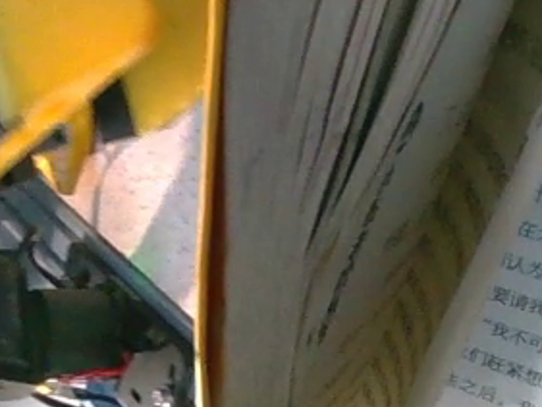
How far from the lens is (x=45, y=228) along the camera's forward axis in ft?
2.228

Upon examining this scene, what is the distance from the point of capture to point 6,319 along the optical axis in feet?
1.499

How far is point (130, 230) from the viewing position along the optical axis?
551mm

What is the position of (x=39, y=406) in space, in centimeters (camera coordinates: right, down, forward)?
(-20.9, 18.3, 67.0)

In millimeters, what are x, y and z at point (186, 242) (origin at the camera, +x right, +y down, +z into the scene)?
(-55, 25, 488)

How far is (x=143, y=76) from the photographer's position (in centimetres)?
25.3

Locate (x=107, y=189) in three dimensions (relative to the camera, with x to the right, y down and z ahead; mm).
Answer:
(-129, -11, 588)

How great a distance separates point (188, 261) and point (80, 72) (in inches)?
13.20

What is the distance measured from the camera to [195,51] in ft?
0.813

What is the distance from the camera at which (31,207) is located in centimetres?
70.9

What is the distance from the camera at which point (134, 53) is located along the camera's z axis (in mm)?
160

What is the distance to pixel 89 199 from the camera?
24.03 inches

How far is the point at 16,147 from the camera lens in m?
0.163
